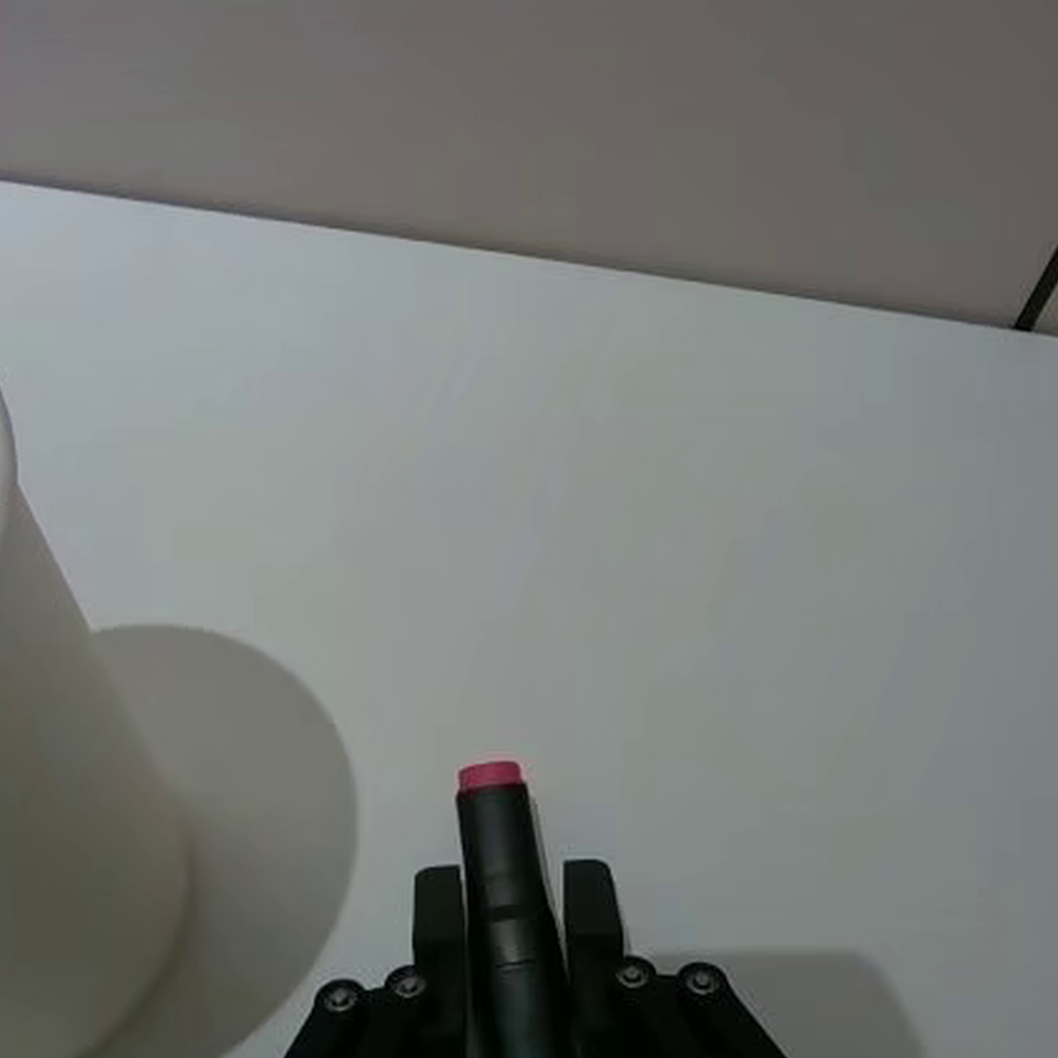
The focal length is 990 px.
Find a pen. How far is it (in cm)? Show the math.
Position in the image: (508, 928)
Endpoints: (470, 940), (557, 928)
Span in the image = √((557 - 470)² + (940 - 928)²) = 88 px
Real span ≈ 1.3 cm
Depth = focal length · real span / span in the image = 990 · 1.3 / 88 = 14.6 cm
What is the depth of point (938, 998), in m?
0.17
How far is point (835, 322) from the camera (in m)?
0.25
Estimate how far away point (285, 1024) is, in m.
0.17
